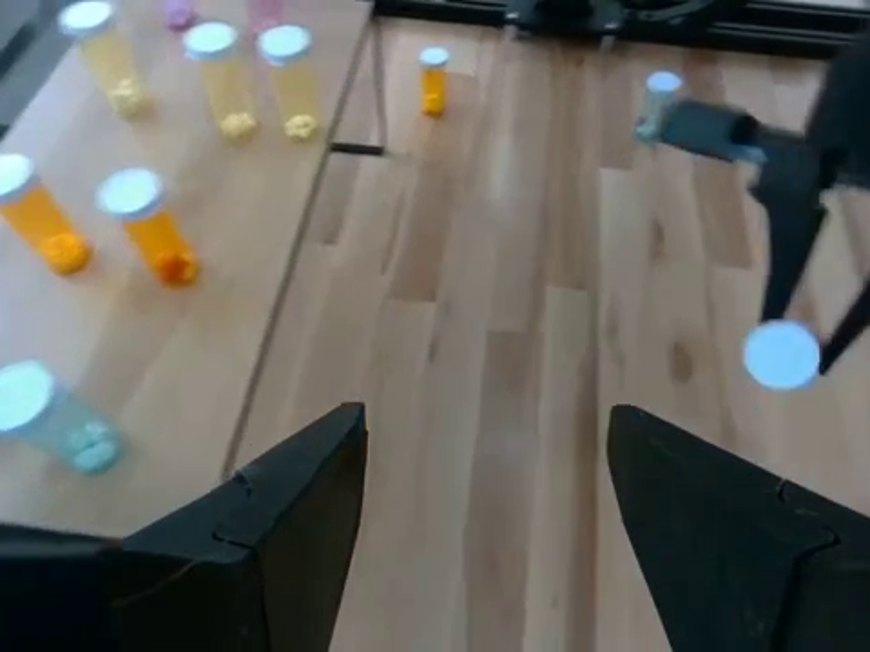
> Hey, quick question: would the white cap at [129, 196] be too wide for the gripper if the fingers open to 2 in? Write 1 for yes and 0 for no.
0
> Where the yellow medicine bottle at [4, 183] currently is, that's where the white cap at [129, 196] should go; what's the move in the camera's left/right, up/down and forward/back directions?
left 2.2 in; up 0.2 in; forward 0.1 in
